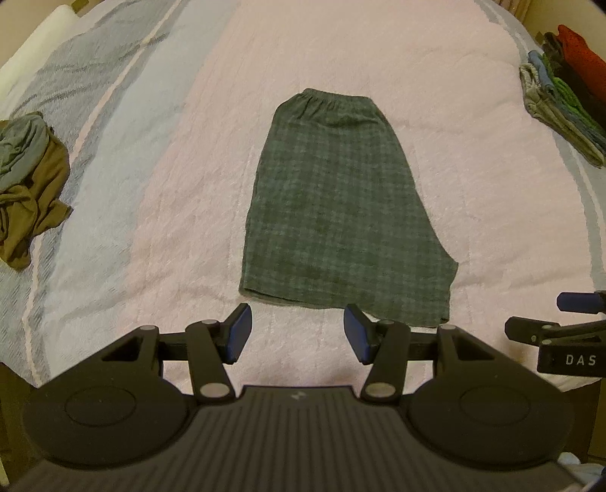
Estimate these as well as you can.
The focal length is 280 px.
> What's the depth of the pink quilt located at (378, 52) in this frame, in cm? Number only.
49.7
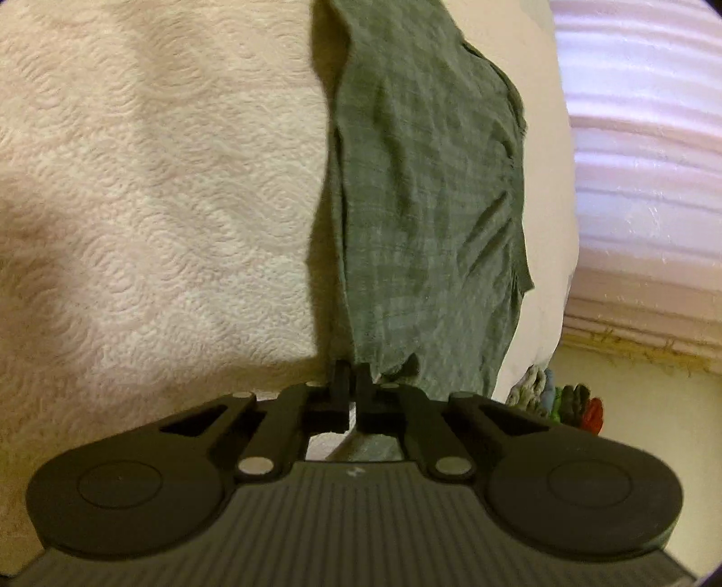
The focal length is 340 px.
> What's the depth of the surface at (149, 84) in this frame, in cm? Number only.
6.8
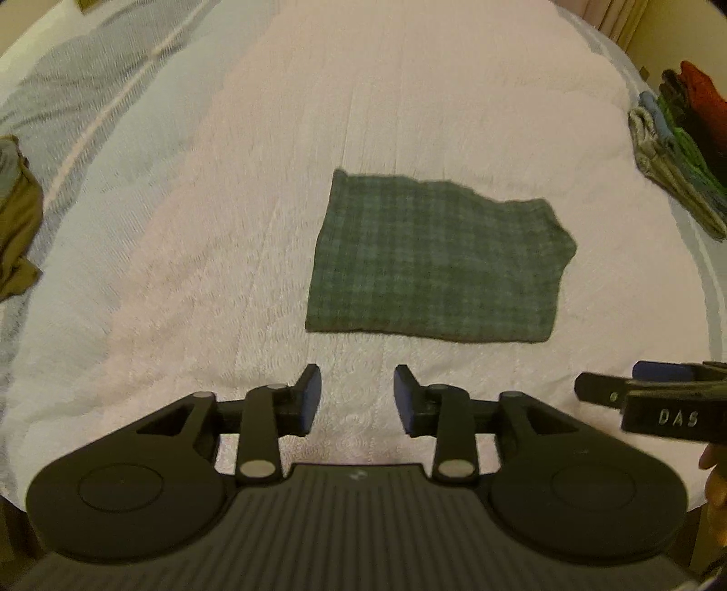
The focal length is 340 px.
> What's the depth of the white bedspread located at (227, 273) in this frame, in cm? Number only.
32.9
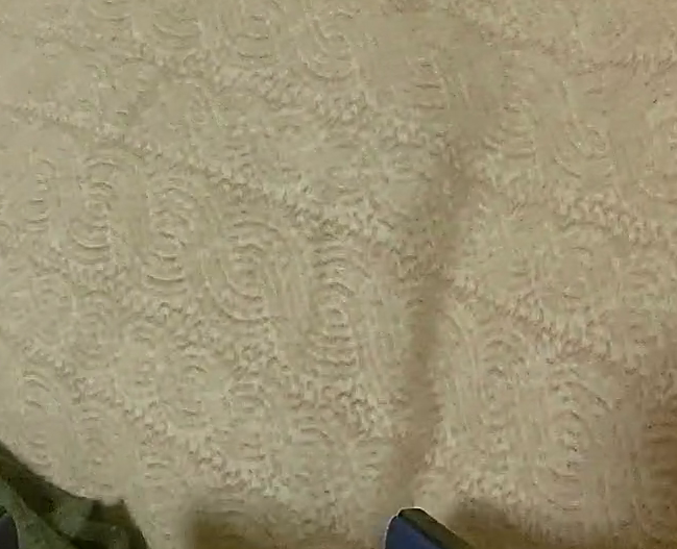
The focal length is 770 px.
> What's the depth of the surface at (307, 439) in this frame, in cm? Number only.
19.5
